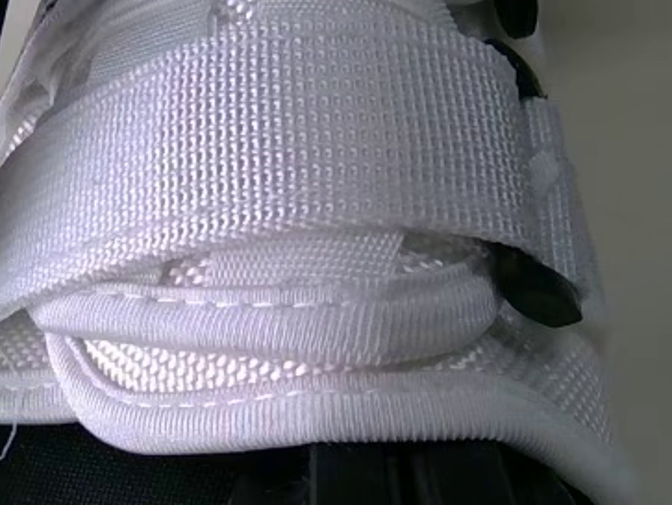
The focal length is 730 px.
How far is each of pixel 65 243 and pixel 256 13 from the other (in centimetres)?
3.4

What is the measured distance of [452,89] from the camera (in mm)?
80

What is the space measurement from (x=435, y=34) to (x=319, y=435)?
0.151 feet

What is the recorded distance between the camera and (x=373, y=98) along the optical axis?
0.247 ft

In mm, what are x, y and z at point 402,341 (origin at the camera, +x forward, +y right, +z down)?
(67, 6, 8)

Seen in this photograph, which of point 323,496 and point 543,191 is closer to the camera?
point 323,496

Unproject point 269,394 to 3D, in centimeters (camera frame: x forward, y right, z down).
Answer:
(6.6, -0.6, 1.3)

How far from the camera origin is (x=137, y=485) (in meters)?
0.082

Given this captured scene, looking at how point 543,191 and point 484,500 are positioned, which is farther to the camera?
point 543,191

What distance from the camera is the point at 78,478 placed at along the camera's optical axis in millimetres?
85

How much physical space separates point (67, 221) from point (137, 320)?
1.5 centimetres

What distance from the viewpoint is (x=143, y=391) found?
0.073m

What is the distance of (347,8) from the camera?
84 mm

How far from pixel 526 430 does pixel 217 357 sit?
30 mm

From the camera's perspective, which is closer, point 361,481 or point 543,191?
point 361,481

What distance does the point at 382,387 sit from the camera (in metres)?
0.065

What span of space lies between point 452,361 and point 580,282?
2.1 centimetres

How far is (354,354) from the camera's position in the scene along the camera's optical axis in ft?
0.217

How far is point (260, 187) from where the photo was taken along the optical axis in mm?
70

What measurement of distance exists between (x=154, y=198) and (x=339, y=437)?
0.030m

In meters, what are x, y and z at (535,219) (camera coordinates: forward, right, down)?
(0.080, 0.021, -0.004)
